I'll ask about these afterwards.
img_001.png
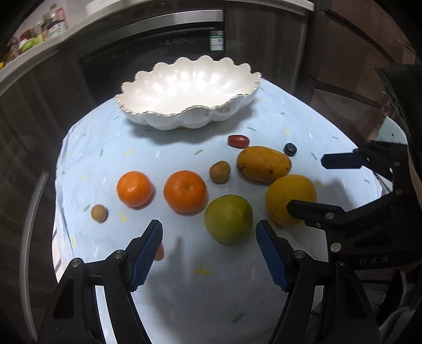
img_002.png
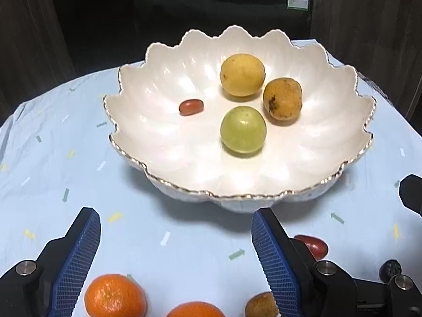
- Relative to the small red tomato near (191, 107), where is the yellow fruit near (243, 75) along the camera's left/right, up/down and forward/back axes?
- right 6.1 cm / up 3.7 cm / back 1.7 cm
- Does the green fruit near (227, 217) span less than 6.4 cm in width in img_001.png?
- yes
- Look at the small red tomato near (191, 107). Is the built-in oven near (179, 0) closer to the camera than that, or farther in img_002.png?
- farther
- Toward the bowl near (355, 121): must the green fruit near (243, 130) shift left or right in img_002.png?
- right
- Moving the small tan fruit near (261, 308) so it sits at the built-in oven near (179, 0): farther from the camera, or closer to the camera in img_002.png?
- farther
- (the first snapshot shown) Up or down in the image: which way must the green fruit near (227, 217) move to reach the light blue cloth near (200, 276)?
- down
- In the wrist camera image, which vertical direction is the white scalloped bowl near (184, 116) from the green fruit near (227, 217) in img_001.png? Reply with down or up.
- up
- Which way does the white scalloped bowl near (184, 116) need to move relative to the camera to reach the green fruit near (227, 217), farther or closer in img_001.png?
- closer
